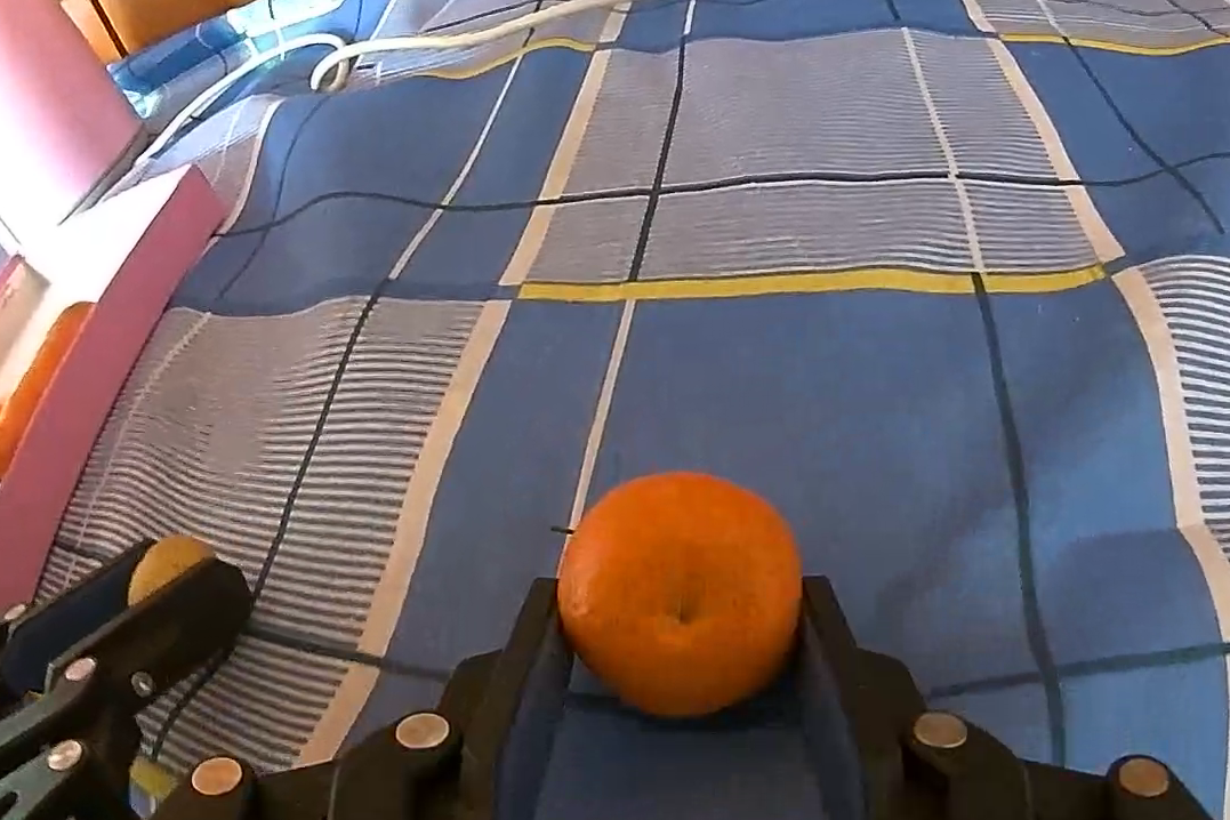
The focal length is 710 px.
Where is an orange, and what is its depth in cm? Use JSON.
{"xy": [680, 592], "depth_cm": 10.1}
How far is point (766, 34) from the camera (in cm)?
27.1
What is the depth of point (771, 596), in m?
0.102
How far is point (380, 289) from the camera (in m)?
0.212
